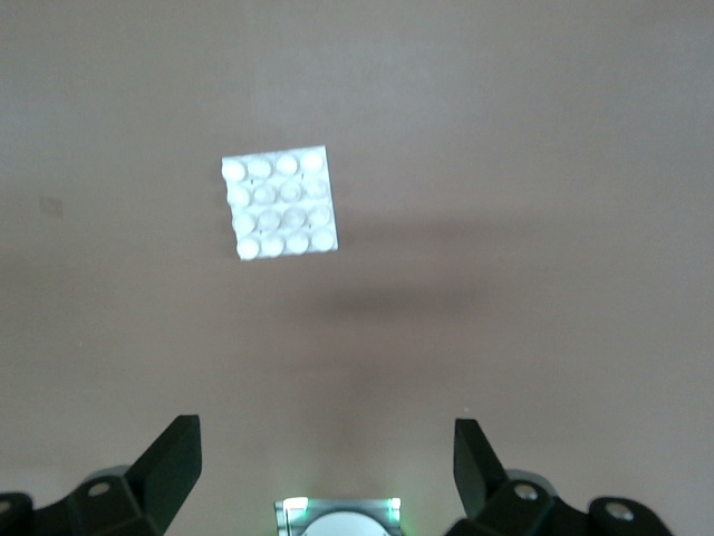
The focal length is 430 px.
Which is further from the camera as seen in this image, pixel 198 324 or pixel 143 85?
pixel 198 324

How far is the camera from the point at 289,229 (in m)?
0.540

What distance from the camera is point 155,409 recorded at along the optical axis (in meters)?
0.623

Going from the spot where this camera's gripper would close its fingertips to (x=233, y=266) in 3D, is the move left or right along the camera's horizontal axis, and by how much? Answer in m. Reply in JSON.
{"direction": "left", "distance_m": 0.154}

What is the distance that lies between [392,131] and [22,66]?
44.5 cm

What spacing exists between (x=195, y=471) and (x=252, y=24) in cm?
49.3

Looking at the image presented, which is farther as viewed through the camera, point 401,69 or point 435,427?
point 435,427

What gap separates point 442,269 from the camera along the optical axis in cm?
55.6

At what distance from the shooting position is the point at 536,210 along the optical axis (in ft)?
1.750

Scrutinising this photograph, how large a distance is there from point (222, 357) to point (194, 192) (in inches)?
8.95

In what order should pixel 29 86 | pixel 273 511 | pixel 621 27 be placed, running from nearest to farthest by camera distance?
pixel 621 27 < pixel 29 86 < pixel 273 511

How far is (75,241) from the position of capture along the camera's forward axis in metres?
0.562

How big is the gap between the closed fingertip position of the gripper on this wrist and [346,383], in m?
0.450

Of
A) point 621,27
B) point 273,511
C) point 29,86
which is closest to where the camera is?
point 621,27

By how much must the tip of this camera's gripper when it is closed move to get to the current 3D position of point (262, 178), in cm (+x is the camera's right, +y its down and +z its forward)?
(-10.6, -17.0, 35.5)

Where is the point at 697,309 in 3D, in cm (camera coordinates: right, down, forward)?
(44.3, 5.2, 56.0)

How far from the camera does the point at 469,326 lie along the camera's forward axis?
57.5cm

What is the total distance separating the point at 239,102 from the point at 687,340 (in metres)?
0.654

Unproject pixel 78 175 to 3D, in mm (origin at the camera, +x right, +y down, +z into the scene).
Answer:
(-355, -118, 539)

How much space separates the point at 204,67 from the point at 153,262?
0.831ft

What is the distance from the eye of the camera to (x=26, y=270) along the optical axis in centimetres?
57.4

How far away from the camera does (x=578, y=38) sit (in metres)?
0.482

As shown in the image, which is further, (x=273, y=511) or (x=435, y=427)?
(x=273, y=511)

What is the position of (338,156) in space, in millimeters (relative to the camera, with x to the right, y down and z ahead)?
(-26, -137, 526)

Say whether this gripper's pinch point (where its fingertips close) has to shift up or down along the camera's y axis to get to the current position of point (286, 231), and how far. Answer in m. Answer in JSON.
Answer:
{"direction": "up", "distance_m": 0.107}

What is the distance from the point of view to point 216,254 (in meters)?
0.562

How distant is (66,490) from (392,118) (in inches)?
28.95
